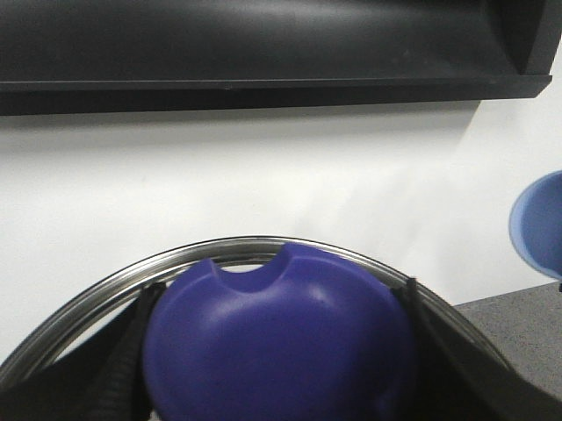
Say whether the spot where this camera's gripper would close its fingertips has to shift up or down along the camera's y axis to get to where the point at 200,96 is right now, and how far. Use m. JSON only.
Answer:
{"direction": "up", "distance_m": 0.102}

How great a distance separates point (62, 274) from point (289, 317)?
0.352 m

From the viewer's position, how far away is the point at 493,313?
60.0cm

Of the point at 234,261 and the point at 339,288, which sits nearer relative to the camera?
the point at 339,288

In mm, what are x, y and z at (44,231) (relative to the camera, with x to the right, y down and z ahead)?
(-200, 33, 369)

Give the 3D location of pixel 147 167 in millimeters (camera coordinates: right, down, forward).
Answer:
(-117, -22, 381)

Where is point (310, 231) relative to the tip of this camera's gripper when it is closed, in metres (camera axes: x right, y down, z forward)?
(0.032, 0.010, 0.359)

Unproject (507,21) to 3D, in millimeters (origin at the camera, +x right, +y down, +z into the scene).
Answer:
(220, -168, 427)

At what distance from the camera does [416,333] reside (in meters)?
0.104

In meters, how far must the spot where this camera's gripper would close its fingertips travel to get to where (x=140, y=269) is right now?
0.082

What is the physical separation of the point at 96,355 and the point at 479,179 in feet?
1.769

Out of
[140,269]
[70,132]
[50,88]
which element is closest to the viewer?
[140,269]

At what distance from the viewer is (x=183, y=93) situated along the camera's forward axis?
0.994 feet

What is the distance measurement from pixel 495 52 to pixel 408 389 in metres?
0.414

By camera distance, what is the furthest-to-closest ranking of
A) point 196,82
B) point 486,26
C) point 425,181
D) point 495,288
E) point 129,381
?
point 495,288
point 425,181
point 486,26
point 196,82
point 129,381

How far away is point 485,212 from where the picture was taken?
564 millimetres

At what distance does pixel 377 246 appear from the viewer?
1.699ft

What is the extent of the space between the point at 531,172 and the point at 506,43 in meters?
0.210

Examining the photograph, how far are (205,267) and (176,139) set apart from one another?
297 millimetres

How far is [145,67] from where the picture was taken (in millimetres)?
302

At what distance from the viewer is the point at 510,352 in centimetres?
53.7

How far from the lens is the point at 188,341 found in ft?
0.303

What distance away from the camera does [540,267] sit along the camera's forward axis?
0.305 metres

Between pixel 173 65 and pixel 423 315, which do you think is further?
pixel 173 65

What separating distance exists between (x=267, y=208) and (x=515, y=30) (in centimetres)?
29.6

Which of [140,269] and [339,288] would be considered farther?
[140,269]

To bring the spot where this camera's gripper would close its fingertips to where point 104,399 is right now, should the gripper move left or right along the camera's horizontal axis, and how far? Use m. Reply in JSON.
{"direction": "left", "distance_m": 0.032}
